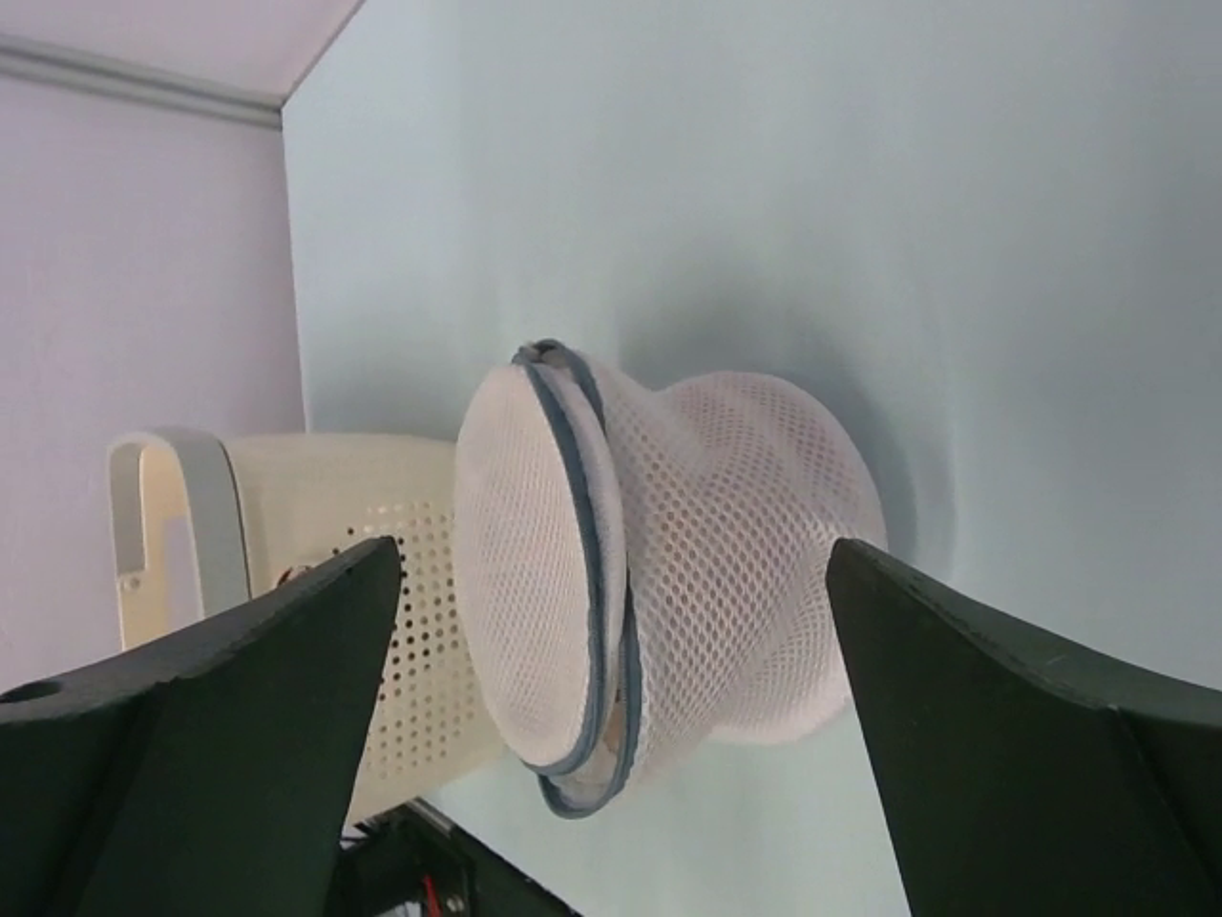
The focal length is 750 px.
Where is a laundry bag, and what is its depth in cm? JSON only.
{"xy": [646, 533], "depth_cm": 23.3}
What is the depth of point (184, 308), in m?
0.819
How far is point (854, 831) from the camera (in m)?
0.321
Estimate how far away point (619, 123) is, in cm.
40.2
